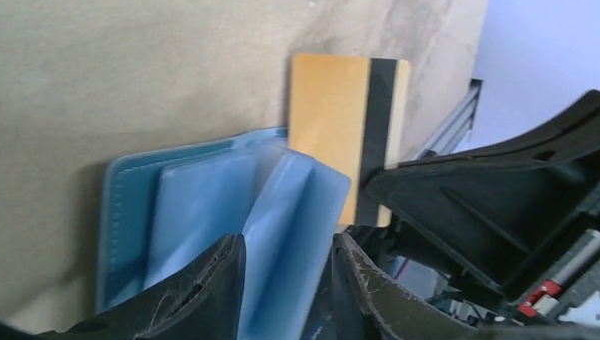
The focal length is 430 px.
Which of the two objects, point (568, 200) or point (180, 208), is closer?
point (180, 208)

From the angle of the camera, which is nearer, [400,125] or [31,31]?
[31,31]

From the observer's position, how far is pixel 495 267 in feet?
0.674

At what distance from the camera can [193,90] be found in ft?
0.517

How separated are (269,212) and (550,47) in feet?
1.688

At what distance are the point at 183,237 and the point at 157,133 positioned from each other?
3.9 centimetres

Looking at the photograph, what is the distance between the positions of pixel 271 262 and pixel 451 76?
15.35 inches

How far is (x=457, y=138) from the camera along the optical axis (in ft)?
1.921

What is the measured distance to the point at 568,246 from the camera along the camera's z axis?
0.593 ft

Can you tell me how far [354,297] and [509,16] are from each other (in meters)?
0.559

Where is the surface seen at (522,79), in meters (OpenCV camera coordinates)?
(0.295, -0.119, 0.563)

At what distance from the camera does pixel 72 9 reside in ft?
0.369

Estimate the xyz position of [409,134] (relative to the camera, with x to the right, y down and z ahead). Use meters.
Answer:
(0.104, -0.034, 0.408)

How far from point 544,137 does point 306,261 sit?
129mm

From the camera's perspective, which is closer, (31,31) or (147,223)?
(31,31)

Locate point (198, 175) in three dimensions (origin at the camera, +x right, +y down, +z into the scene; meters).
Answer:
(-0.037, 0.002, 0.159)

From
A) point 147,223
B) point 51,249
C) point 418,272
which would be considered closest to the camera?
point 51,249

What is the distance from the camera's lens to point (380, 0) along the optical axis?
265mm

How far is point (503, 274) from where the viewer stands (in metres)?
0.202

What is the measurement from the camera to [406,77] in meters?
0.199

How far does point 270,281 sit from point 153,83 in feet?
0.286

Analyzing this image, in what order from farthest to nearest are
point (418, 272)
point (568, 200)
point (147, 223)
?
point (418, 272), point (568, 200), point (147, 223)

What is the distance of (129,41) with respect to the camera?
0.424 feet
